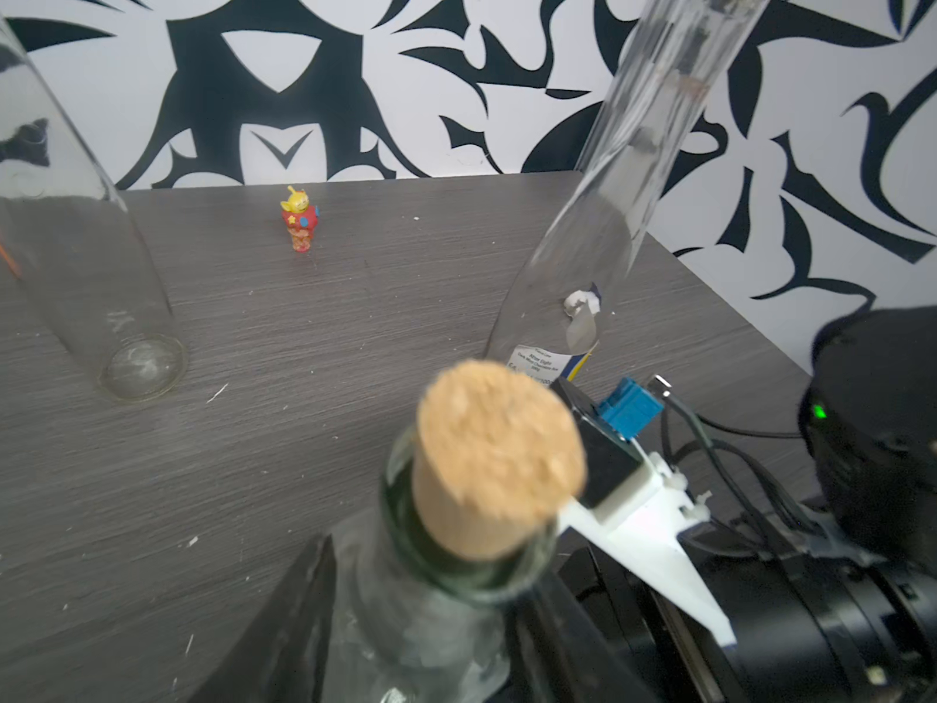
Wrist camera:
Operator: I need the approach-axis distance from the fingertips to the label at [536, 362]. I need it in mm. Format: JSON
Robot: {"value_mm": 186}
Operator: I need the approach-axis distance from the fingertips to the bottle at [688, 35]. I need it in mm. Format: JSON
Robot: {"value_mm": 150}
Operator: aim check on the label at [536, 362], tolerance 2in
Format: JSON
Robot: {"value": false}
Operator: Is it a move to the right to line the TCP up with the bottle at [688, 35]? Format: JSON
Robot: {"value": true}
